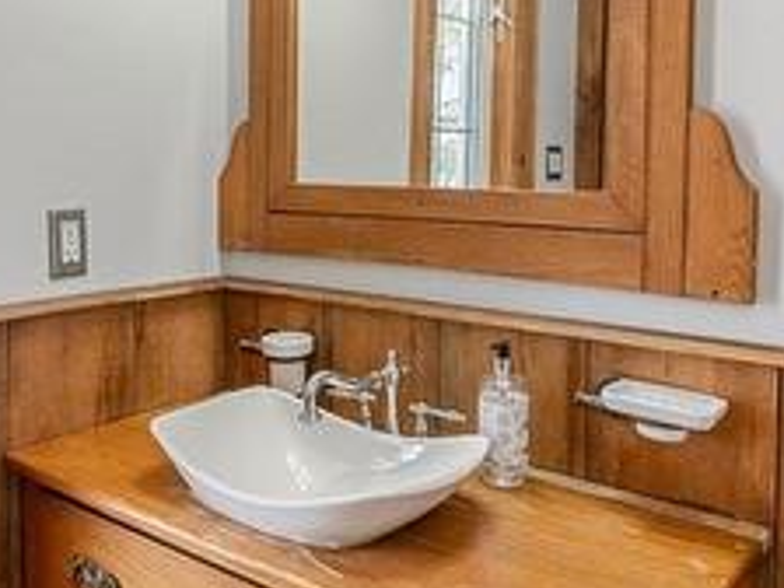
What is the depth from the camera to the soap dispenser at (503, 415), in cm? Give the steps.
Edges: (504, 340), (503, 488)
Real size across the view ≈ 21.8 cm
Apparent size = √((504 - 503)² + (488 - 340)²) = 148 px
Focal length ≈ 840 px
Depth = focal length · real size / apparent size = 840 · 21.8 / 148 = 123.7 cm
